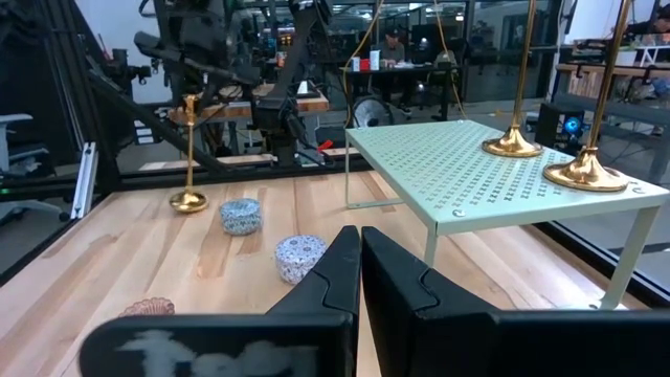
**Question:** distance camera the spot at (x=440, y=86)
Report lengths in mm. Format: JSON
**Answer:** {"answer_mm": 4582}

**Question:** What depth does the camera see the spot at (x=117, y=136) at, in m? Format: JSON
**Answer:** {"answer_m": 0.705}

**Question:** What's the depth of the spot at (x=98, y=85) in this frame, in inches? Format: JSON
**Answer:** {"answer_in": 24.6}

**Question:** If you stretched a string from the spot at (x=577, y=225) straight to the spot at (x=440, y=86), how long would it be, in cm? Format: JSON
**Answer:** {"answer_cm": 448.1}

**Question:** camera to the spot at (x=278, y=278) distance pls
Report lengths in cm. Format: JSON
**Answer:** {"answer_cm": 42.2}

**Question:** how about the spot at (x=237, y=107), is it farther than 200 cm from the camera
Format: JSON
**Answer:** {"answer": false}

